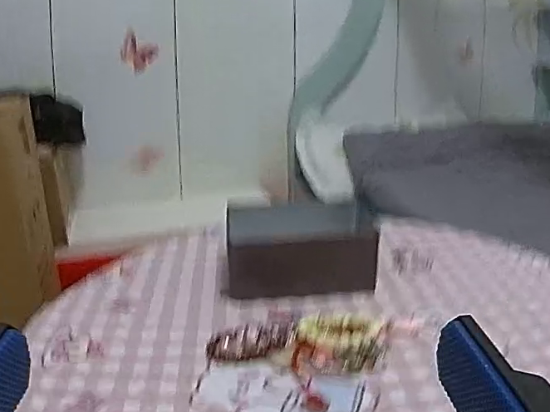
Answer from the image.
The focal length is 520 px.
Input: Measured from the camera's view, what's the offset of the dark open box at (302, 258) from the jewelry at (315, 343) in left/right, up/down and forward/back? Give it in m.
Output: 0.001 to the left, 0.056 up, 0.075 forward
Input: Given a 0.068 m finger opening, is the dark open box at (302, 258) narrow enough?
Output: No
